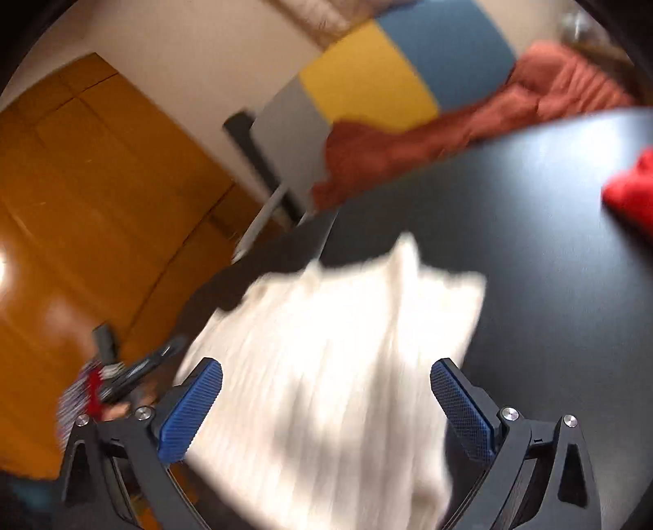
1. How far away does the spot at (465, 94) sit from the point where this was shot in centimetres? Format: JSON
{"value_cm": 51.6}
2. How far away does the spot at (300, 446) sit from the point where this was shot in centimetres? Format: JSON
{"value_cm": 16.5}
3. How far away does the spot at (435, 457) sit from the point where this was shot in centimetres? Format: JSON
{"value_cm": 11.0}
